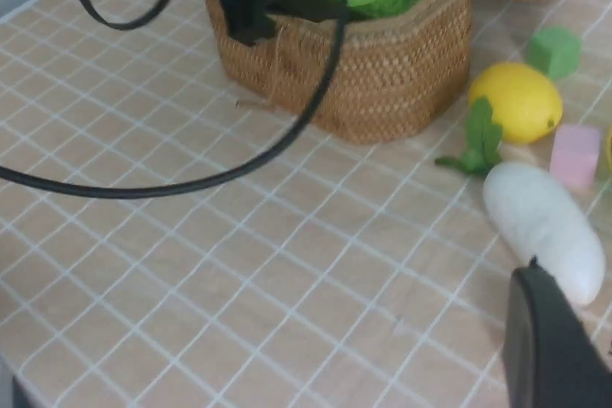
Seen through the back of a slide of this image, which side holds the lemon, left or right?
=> left
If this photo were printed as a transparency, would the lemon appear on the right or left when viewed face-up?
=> right
